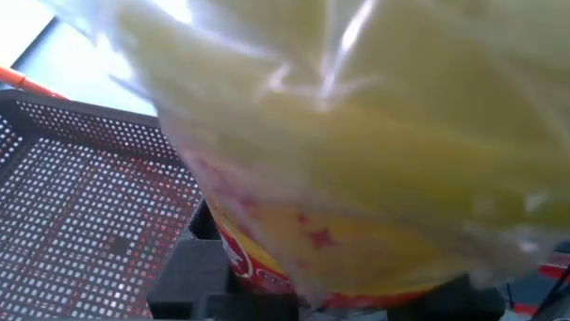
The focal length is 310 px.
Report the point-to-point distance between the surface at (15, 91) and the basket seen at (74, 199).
The Euclidean distance from the surface at (15, 91) to the basket seen at (74, 199) measures 180 millimeters.
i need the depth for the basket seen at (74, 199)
In this image, the depth of the basket seen at (74, 199) is roughly 444 millimeters.
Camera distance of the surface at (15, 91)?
Looking through the camera, the surface at (15, 91) is about 447 millimeters away.
